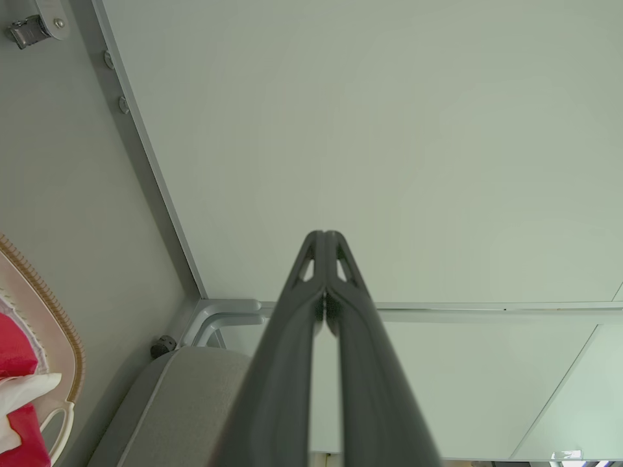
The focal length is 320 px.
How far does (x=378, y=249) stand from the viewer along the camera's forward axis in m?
0.801

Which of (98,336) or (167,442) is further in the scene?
(98,336)

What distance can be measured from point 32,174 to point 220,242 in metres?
0.414

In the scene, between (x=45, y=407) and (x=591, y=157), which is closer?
(x=45, y=407)

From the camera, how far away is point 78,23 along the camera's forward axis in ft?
1.866

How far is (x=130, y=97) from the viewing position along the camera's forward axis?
0.626 m

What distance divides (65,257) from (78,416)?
0.303 meters

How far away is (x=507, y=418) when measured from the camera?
1.203 m

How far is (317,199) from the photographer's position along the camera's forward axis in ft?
2.398

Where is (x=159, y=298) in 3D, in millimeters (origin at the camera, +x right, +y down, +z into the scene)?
(-403, 172, 850)

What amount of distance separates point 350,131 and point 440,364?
830mm

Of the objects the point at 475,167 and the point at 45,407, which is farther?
the point at 475,167

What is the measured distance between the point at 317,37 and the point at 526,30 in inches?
13.74

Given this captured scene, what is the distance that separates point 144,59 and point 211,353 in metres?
0.631

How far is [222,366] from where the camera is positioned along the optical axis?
27.45 inches

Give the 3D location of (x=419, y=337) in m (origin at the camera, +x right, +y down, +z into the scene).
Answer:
(0.331, 0.317, 0.963)

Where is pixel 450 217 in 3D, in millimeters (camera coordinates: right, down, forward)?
(324, -38, 726)

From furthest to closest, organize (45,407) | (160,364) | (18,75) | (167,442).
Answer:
1. (160,364)
2. (167,442)
3. (18,75)
4. (45,407)

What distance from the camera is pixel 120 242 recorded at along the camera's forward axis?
70.1cm

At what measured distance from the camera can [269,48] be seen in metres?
0.554

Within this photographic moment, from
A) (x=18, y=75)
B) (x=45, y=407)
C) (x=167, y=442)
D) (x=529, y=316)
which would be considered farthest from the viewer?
(x=529, y=316)

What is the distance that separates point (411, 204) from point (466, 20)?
0.362m

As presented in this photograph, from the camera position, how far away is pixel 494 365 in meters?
1.008
